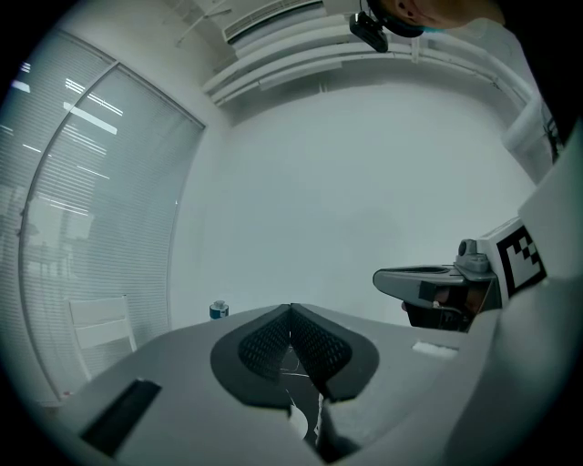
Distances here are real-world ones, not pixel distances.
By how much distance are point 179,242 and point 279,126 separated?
129.7 centimetres

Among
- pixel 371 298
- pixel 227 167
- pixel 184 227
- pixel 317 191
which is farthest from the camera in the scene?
pixel 227 167

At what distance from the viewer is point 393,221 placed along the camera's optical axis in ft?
1.92

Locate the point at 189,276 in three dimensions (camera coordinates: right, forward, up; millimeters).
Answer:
(-845, 971, -364)

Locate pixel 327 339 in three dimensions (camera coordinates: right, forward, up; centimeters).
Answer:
(1.9, 5.9, -5.5)

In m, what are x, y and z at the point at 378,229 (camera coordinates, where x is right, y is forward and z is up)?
(0.431, 0.611, 0.015)

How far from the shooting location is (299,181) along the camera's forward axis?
2.770 ft

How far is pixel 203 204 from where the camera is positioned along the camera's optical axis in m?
1.14

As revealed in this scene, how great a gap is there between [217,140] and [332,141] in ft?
3.98

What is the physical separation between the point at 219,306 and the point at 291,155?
0.99 m

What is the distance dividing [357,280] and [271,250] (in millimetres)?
501

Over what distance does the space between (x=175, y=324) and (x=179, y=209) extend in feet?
3.05

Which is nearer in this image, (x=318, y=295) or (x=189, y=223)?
(x=318, y=295)

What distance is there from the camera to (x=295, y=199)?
0.83m

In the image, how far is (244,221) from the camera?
947 mm

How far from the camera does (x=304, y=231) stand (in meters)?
0.77

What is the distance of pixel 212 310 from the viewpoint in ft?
1.33

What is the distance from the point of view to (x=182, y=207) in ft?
3.13

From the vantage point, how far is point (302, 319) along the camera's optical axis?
3.26 inches

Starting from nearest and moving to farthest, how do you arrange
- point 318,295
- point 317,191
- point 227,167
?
point 318,295
point 317,191
point 227,167

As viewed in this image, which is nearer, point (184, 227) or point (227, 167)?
point (184, 227)

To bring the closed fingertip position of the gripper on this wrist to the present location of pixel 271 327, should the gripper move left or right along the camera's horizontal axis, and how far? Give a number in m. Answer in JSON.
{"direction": "left", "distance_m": 0.020}

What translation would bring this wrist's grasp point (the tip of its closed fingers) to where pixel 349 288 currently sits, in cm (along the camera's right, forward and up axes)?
(27.8, 50.9, -21.9)

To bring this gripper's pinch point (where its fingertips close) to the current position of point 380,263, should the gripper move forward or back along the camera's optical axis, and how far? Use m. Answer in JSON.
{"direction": "forward", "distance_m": 0.469}

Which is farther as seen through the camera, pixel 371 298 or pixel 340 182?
pixel 340 182

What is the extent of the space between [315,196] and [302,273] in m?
0.45

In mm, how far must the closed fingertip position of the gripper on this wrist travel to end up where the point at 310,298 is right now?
651
